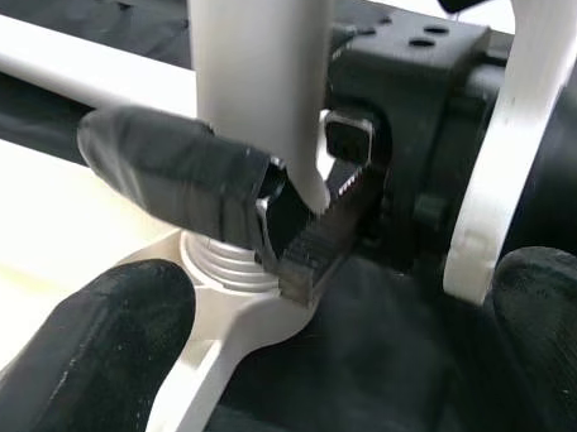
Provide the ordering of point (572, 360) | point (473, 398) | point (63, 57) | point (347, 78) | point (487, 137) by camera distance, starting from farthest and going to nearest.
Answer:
point (63, 57)
point (473, 398)
point (347, 78)
point (487, 137)
point (572, 360)

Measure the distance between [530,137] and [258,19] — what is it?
65 mm

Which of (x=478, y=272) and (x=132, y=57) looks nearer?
(x=478, y=272)

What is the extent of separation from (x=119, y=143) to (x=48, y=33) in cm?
21.4

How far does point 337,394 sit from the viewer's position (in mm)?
188

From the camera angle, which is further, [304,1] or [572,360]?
[304,1]

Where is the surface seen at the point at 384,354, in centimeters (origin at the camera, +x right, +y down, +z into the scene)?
(3.8, 5.5, 20.1)

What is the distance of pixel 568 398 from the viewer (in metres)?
0.073

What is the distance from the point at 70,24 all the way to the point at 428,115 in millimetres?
298

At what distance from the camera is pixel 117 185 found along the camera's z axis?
0.128 meters

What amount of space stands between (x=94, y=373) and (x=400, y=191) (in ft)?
0.265

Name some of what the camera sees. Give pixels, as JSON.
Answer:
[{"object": "white socket ring", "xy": [223, 270]}]

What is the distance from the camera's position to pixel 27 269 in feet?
0.660

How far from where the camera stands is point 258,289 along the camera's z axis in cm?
16.6

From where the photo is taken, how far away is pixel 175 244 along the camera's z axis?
0.170 m

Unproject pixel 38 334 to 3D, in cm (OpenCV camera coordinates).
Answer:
(-3.3, 1.6, 6.7)

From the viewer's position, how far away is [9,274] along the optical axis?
0.200 m

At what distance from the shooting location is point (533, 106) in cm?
9.4
